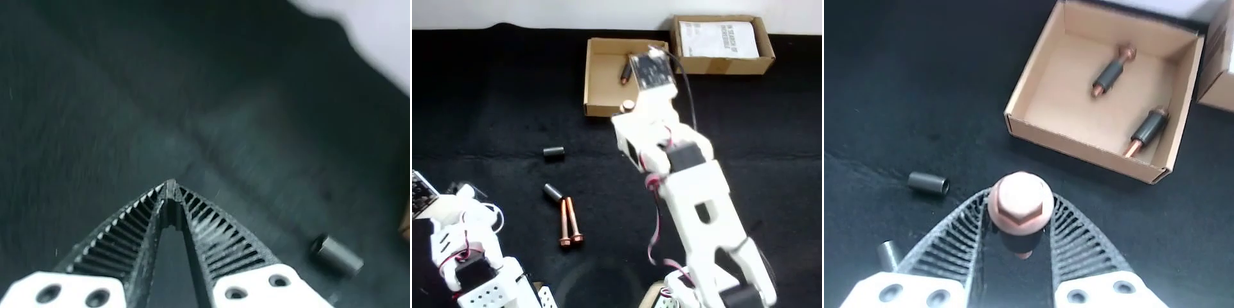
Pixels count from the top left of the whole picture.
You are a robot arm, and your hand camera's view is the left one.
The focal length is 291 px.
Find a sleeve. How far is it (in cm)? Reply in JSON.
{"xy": [336, 255], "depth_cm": 22.2}
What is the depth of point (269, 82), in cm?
31.6
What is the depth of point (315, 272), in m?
0.225
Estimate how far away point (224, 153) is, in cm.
25.0
